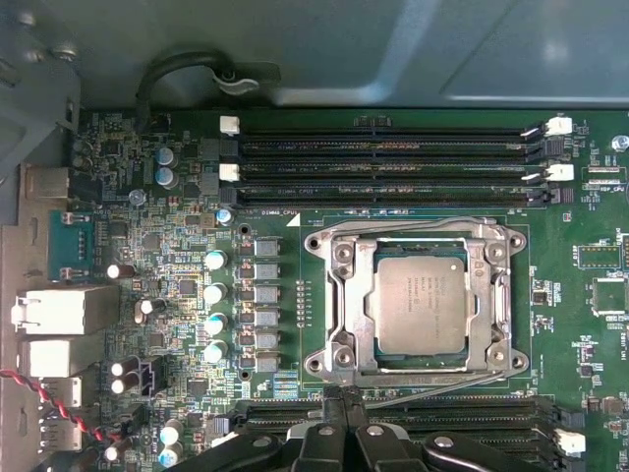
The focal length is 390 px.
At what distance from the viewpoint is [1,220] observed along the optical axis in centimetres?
14.3

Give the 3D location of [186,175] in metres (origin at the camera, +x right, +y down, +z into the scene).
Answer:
(-0.060, -0.030, 0.180)

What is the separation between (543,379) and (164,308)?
17.8 cm

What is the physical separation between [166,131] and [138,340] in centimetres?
9.8

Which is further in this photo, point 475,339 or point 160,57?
point 475,339

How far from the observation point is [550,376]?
0.179 meters

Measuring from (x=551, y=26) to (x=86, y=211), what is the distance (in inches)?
7.72

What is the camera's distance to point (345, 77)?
0.161 metres

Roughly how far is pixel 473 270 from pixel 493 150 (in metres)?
0.057

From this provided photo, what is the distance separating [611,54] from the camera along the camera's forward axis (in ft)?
0.453

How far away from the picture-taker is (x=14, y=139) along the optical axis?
12.1cm

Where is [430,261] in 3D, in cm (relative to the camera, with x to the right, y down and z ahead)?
(5.1, 0.9, 17.1)

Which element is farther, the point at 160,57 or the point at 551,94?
the point at 551,94

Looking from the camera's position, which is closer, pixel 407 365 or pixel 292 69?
pixel 292 69

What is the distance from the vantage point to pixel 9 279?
14.6cm

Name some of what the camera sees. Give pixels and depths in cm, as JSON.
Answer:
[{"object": "cpu cover", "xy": [347, 296], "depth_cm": 17.3}]

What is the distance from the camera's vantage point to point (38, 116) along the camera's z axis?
4.91 inches

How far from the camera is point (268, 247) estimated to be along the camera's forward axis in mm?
173
